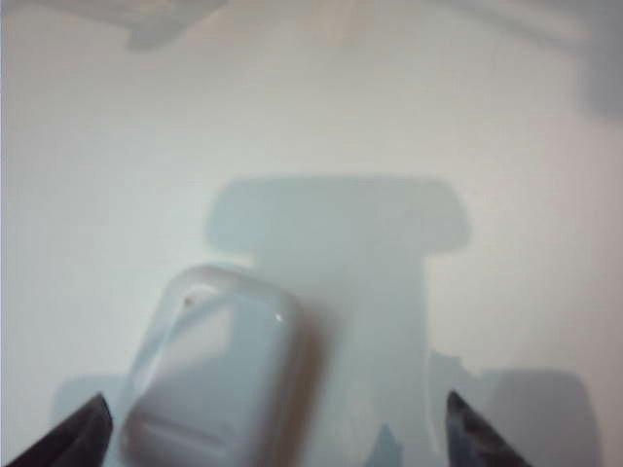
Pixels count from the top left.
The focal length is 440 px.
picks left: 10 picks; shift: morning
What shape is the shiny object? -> It is a rectangle with rounded corners.
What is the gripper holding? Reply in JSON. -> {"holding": null}
Estimate the distance between the camera and the earphone case at pixel (209, 374). (Unit: cm) -> About 11.1 cm
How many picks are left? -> There are 10 picks left.
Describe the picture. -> A glossy, pale object lies on a plain light surface with soft shadows across it, and dark gripper tips show at the bottom edge.
